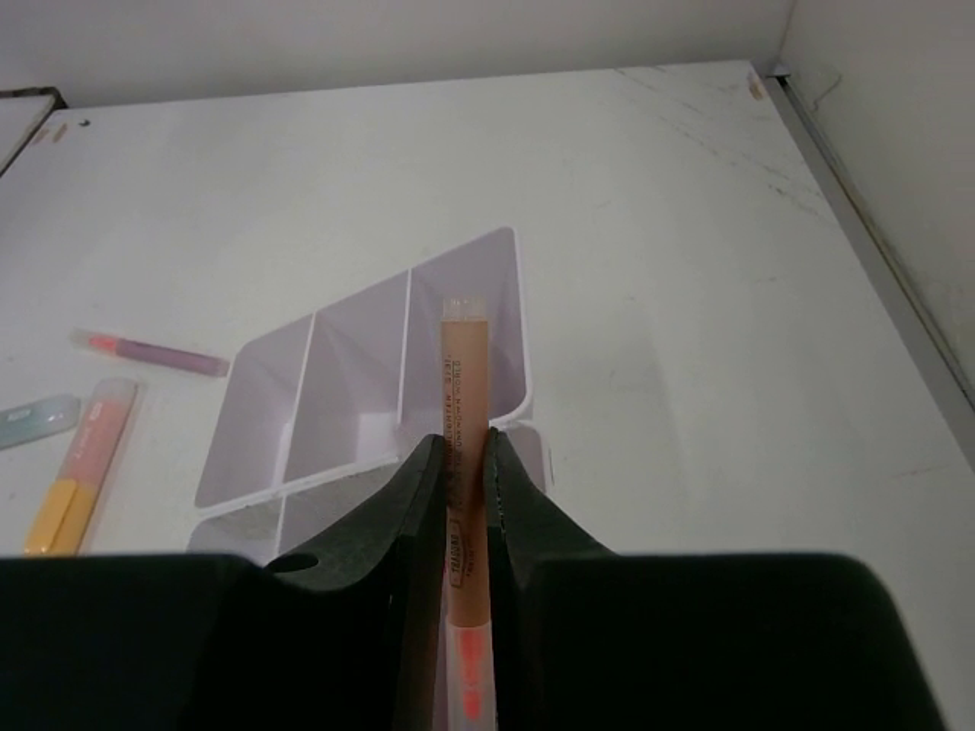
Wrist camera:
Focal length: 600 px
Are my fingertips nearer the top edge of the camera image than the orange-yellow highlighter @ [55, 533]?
Yes.
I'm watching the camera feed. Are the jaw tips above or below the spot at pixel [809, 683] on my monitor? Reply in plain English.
In the camera image, the jaw tips are above the spot at pixel [809, 683].
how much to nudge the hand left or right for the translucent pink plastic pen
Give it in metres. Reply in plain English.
The left/right displacement of the translucent pink plastic pen relative to the tool tip is 0.235 m to the left.
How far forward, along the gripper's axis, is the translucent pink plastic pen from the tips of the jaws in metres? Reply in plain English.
Along where the gripper points, the separation between its tips and the translucent pink plastic pen is 0.185 m.
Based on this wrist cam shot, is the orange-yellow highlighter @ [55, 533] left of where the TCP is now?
yes
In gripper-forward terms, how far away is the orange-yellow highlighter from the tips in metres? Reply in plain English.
Along where the gripper points, the separation between its tips and the orange-yellow highlighter is 0.054 m.
